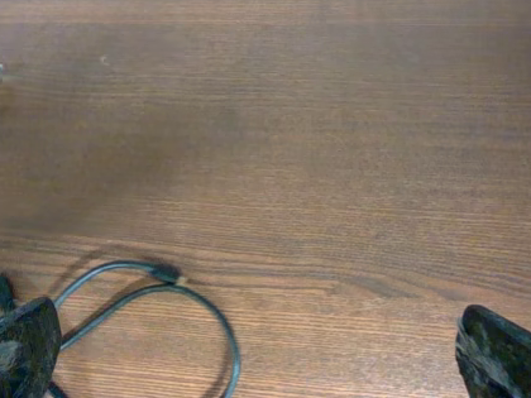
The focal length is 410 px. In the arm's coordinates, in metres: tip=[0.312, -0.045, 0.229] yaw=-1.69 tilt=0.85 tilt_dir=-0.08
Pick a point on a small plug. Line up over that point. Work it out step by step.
Small plug: at (0, 288)
Spot straight below the gripper: (276, 352)
Error right in the picture ≈ -0.232 m
Error up in the picture ≈ 0.047 m
Picture right, in the arm's axes = (cos(yaw), sin(yaw)) = (cos(-1.69), sin(-1.69)) = (-0.119, -0.993)
Picture up, in the arm's axes = (-sin(yaw), cos(yaw)) = (0.993, -0.119)
Move = error right * picture right + error up * picture up = -0.232 * (-0.119, -0.993) + 0.047 * (0.993, -0.119) = (0.074, 0.225) m
New position = tip + move = (0.312, -0.045) + (0.074, 0.225) = (0.386, 0.180) m
Distance to move = sqrt(0.074^2 + 0.225^2) = 0.237 m
Lined up before the move (within 0.02 m)? 0.237 >= 0.02, so no
